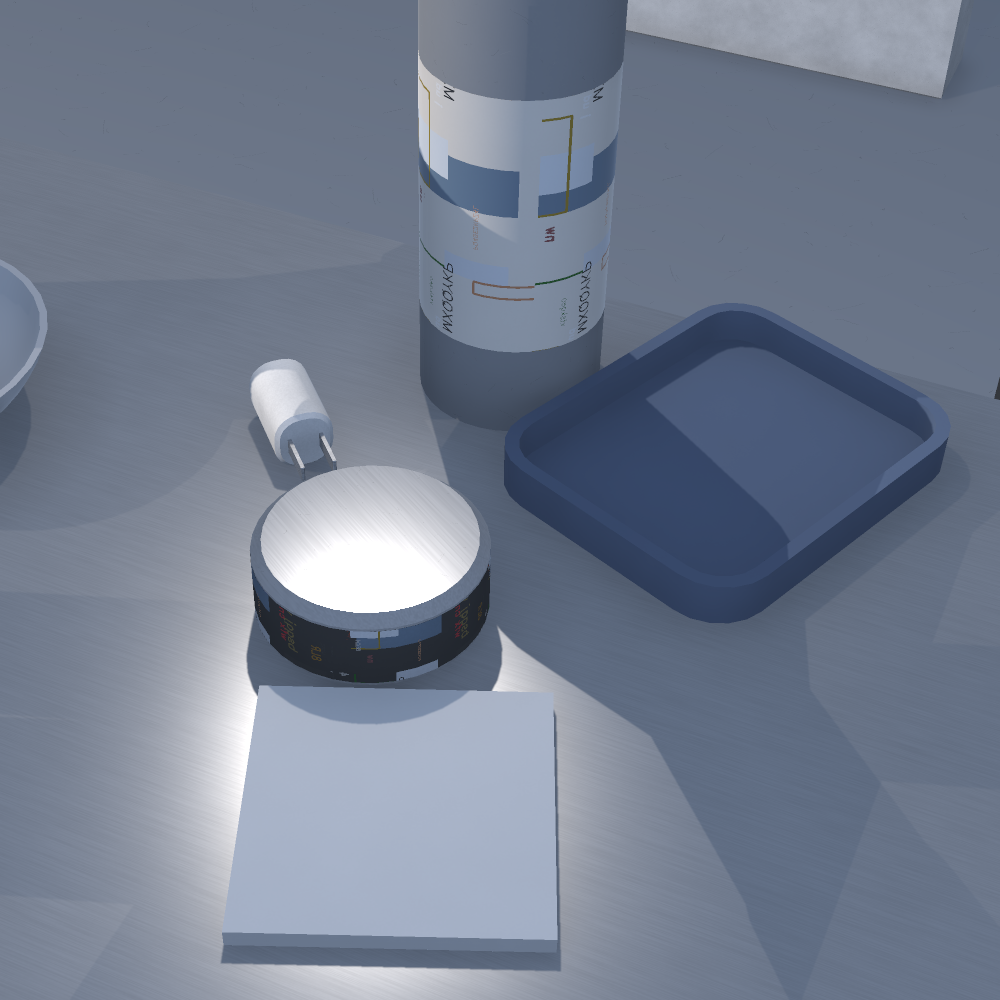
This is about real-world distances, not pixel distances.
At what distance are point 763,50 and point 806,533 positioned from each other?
1970 millimetres

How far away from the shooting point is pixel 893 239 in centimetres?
217.7

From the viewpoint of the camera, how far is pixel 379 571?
0.615m

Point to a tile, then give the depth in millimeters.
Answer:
(397, 821), 570 millimeters

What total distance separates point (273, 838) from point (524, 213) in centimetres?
24.8

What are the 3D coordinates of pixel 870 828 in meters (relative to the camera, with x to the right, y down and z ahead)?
(0.120, 0.107, 0.581)

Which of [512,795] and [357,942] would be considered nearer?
[357,942]

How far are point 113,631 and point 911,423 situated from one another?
329 millimetres

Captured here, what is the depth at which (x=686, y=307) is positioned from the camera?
6.751ft

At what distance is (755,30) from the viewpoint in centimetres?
249.2

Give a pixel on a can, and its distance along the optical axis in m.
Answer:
[371,574], 0.614 m

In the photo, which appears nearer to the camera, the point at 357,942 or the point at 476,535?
the point at 357,942

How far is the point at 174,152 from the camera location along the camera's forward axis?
2.290 meters

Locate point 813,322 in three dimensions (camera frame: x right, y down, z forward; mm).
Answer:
(358, -203, 2041)

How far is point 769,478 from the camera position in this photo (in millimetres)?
708

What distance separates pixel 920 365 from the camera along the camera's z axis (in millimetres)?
1984

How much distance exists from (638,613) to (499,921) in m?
0.149

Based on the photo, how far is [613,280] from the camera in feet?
6.875

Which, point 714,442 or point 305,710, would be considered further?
point 714,442
